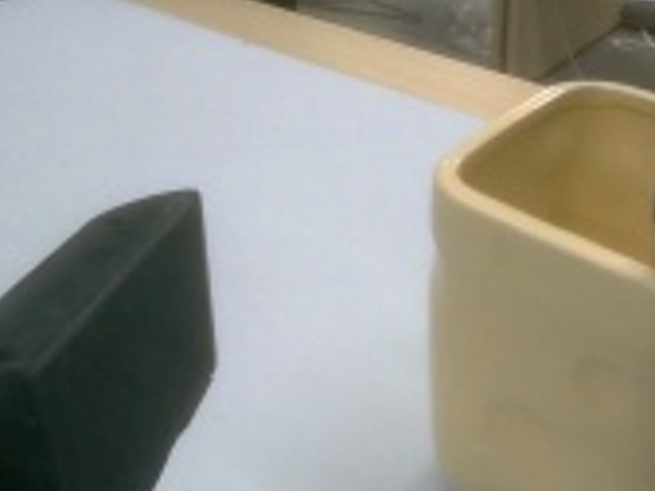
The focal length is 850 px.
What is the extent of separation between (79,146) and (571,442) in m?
0.330

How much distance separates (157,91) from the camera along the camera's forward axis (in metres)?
0.506

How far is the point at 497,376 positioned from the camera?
0.704 feet

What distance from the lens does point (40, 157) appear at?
17.74 inches

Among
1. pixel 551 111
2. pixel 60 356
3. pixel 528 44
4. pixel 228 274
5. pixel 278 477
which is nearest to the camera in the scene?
pixel 60 356

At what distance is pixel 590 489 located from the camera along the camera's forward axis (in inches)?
8.19

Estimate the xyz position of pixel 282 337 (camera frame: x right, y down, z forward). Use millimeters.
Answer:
(-15, 34, 326)

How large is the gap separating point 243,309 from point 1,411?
10.71 inches

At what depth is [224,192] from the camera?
414 millimetres

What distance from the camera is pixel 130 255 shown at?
8.6 centimetres

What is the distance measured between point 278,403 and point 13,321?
0.752ft

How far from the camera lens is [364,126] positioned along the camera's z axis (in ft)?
1.508

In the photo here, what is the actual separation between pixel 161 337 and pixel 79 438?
17 mm

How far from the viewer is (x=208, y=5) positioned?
0.668m

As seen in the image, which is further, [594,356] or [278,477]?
[278,477]

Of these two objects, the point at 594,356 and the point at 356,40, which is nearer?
the point at 594,356

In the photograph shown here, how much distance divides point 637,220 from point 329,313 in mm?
130

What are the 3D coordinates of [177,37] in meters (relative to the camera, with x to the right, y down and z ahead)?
(-0.097, -0.139, 0.573)

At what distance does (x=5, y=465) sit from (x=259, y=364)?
24.6 cm

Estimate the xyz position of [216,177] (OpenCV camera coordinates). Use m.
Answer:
(-0.052, -0.034, 0.425)

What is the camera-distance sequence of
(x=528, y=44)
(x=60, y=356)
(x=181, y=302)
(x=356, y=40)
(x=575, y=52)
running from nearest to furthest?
(x=60, y=356) < (x=181, y=302) < (x=356, y=40) < (x=528, y=44) < (x=575, y=52)

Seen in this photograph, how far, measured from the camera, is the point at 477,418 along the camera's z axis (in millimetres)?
230

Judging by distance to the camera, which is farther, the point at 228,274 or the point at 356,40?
the point at 356,40
